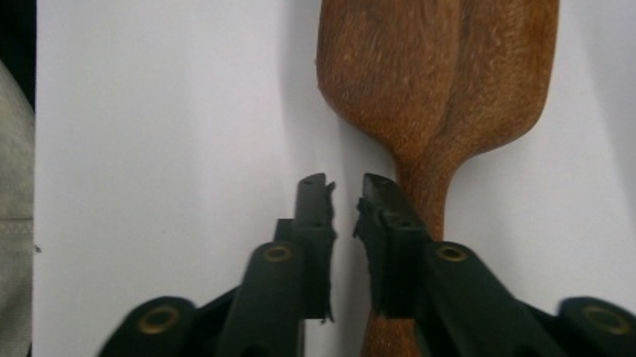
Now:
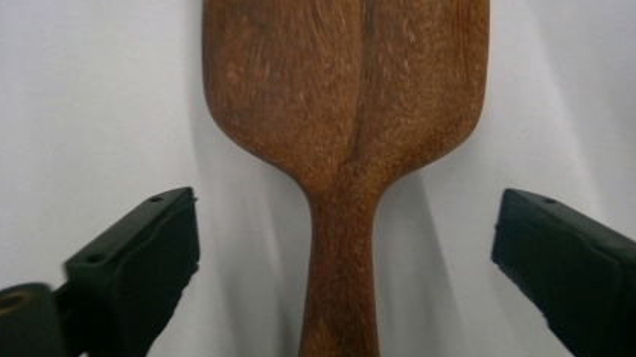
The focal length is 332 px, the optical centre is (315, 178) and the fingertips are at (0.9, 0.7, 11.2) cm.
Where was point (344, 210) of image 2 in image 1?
[429, 177]
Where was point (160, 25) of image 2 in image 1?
[260, 13]
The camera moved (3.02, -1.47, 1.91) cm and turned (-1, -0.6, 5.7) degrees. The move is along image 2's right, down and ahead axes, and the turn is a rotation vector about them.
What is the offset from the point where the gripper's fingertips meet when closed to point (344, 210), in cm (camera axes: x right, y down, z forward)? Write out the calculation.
Same point in image 1: (429, 177)
Lens distortion: small
With the camera's turn undone = (429, 177) rotated by (1, 0.6, -5.7) degrees = (432, 160)
Shift in x = 432 − 344 = 88 px
Pixels from centre = 432 − 315 = 117 px
Depth = (focal length × move right − pixels from centre × move ahead) / shift = (332 × 3.02 − 117 × 1.91) / 88 = (1002.64 − 223.47) / 88 = 779.17 / 88 = 8.9 cm
Right of the camera = (x − centre x) × depth / focal length = (344 − 315) × 8.9 / 332 = 0.8 cm
Down from the camera = (y − centre y) × depth / focal length = (210 − 178) × 8.9 / 332 = 0.9 cm
From the fingertips = (right, down, depth) − fingertips = (0.8, 0.9, 8.9) − (0.9, 0.7, 11.2) = (-0.1, 0.2, -2.3) cm
Would closing now pinch that exact spot? yes
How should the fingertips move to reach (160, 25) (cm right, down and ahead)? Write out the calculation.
Same point in image 1: (260, 13)
Lens distortion: small
With the camera's turn undone = (260, 13) rotated by (1, 0.6, -5.7) degrees = (247, 12)
Shift in x = 247 − 160 = 87 px
Pixels from centre = 247 − 315 = -68 px
Depth = (focal length × move right − pixels from centre × move ahead) / shift = (332 × 3.02 − (-68) × 1.91) / 87 = (1002.64 − (-129.88)) / 87 = 1132.52 / 87 = 13.0 cm
Right of the camera = (x − centre x) × depth / focal length = (160 − 315) × 13.0 / 332 = -6.1 cm
Down from the camera = (y − centre y) × depth / focal length = (25 − 178) × 13.0 / 332 = -6.0 cm
From the fingertips = (right, down, depth) − fingertips = (-6.1, -6.0, 13.0) − (0.9, 0.7, 11.2) = (-7.0, -6.7, 1.8) cm
Would closing now pinch that exact spot? no
